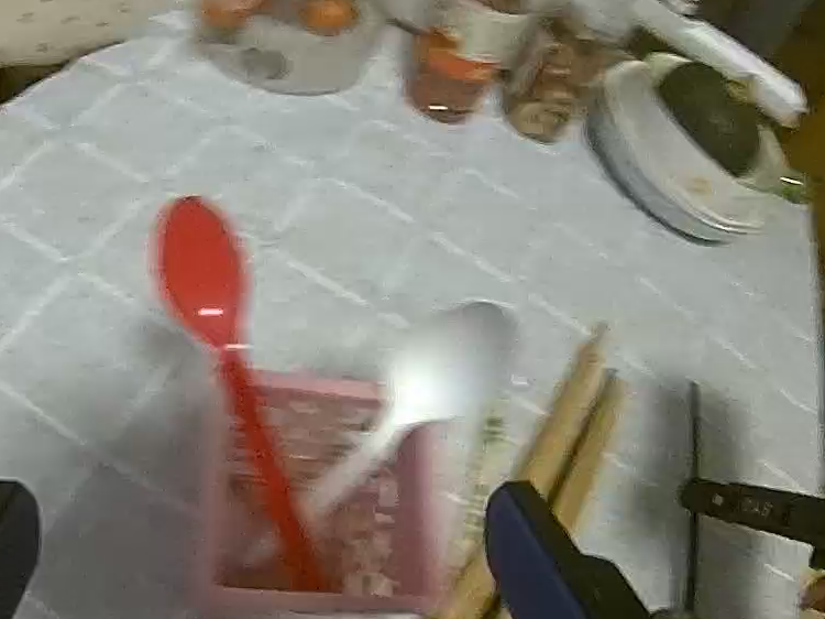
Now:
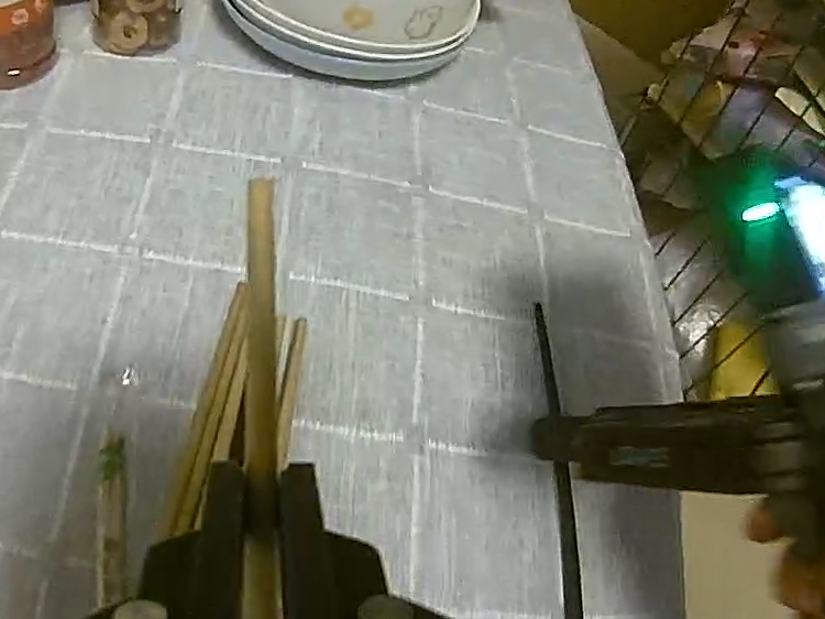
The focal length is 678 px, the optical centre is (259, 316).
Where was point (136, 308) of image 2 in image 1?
[520, 331]
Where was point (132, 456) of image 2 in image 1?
[502, 432]
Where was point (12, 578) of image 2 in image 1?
hidden
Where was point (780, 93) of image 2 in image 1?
out of view
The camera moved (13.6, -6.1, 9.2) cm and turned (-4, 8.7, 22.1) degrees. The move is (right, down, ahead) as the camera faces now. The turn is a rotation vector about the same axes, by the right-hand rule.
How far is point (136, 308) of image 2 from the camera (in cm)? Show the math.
In image 1: (520, 331)
Lens distortion: too large to triangulate
Depth by eye ≈ 29.7 cm
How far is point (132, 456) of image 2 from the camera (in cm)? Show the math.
In image 1: (502, 432)
Lens distortion: too large to triangulate
Depth by eye ≈ 26.3 cm
